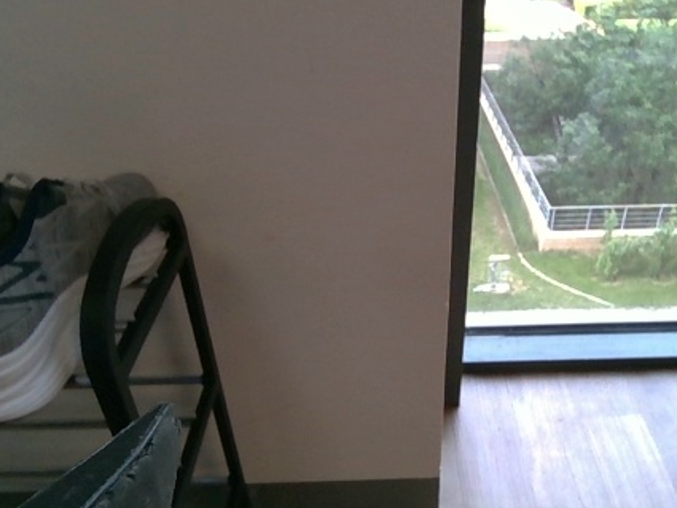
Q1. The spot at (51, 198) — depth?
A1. 0.419 m

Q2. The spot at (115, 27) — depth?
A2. 0.502 m

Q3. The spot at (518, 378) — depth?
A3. 1.112 m

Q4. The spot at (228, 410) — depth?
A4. 0.702 m

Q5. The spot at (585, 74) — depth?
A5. 0.894 m

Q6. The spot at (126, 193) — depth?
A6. 0.529 m

